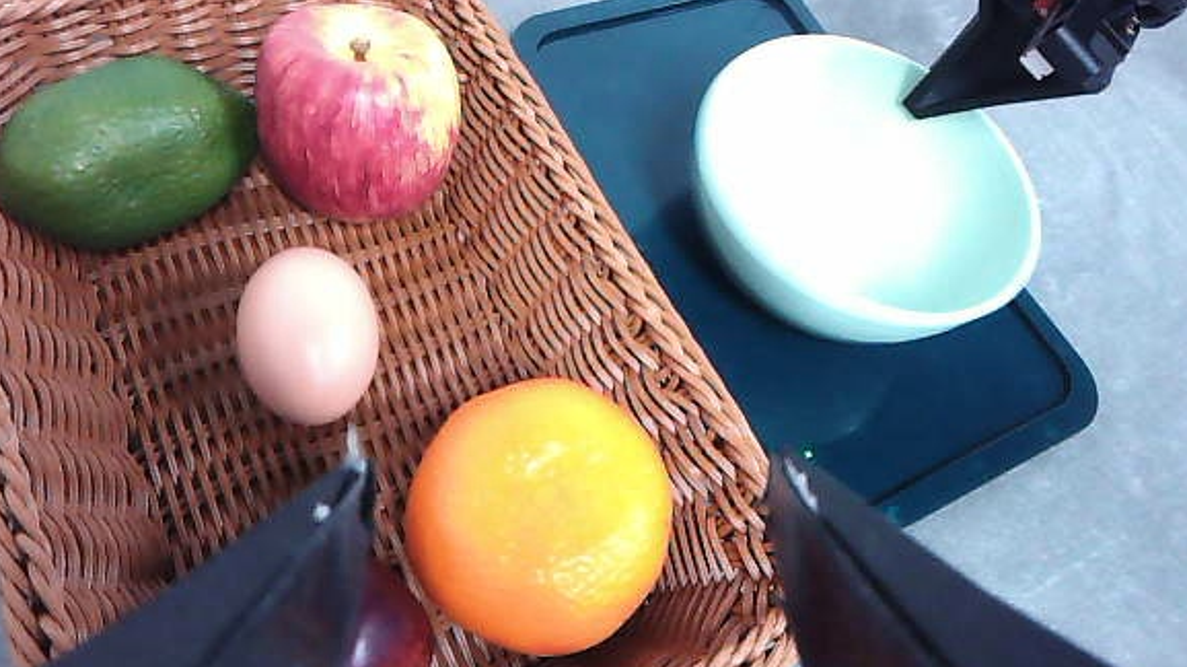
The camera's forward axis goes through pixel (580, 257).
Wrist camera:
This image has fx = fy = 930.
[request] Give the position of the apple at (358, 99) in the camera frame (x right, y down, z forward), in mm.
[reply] (-72, -51, 303)
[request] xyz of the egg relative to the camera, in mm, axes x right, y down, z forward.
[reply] (-83, 21, 289)
